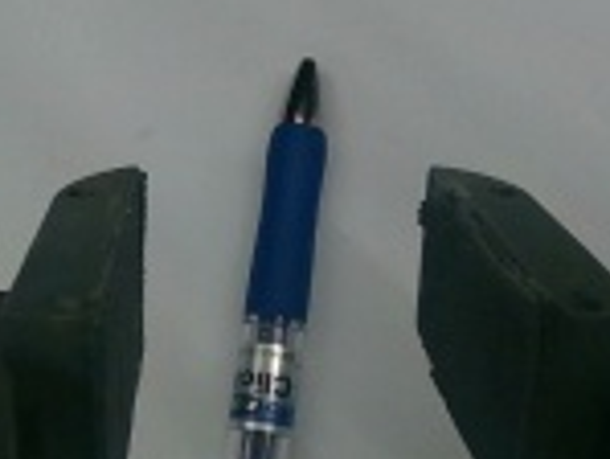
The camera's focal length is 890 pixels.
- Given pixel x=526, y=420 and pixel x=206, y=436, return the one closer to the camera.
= pixel x=526, y=420
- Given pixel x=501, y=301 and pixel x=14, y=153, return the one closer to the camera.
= pixel x=501, y=301
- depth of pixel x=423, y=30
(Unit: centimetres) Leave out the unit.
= 19.1
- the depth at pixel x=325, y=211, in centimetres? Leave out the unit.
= 18.0
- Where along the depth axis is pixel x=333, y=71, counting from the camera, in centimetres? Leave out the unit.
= 18.8
